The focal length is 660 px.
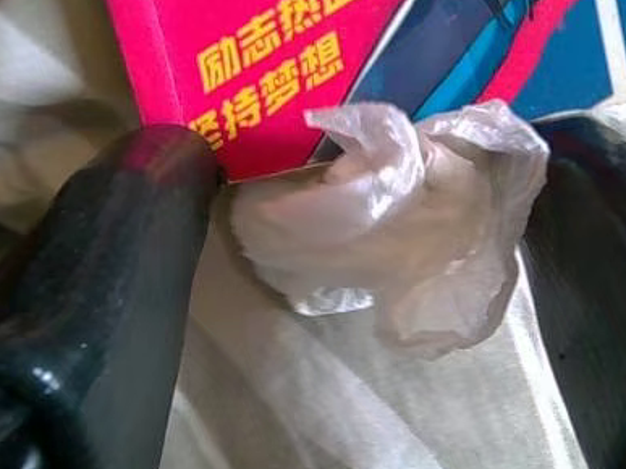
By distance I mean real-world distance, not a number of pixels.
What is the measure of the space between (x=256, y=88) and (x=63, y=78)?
3.5cm

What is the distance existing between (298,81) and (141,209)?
3.7 centimetres

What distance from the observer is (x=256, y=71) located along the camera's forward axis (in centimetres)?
9.5

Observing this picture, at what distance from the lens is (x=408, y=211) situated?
9.0cm

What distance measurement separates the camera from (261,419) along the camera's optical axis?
12.1cm

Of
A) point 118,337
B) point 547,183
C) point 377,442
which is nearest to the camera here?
point 118,337

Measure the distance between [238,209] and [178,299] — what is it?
2.7cm

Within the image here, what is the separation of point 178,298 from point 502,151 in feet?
0.15

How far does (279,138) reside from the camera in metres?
0.10

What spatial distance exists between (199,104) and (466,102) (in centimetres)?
3.9

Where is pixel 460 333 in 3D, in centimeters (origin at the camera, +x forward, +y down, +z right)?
(9.2, 1.4, 2.1)

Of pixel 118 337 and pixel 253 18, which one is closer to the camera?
pixel 118 337

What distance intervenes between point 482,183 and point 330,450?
60 millimetres

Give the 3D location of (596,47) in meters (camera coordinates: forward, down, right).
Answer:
(0.092, -0.027, 0.041)

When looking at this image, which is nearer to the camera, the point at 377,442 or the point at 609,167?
the point at 609,167

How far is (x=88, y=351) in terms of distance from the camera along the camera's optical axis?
0.190ft

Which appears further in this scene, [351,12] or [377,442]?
[377,442]

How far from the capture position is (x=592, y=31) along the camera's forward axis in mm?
91

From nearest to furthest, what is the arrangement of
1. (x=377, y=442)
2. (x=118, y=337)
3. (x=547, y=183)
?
(x=118, y=337) → (x=547, y=183) → (x=377, y=442)

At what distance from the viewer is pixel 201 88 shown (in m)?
0.10

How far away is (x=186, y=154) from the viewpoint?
8.5cm

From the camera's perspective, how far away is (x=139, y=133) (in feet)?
0.28

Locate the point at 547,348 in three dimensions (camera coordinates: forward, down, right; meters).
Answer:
(0.086, 0.015, 0.031)
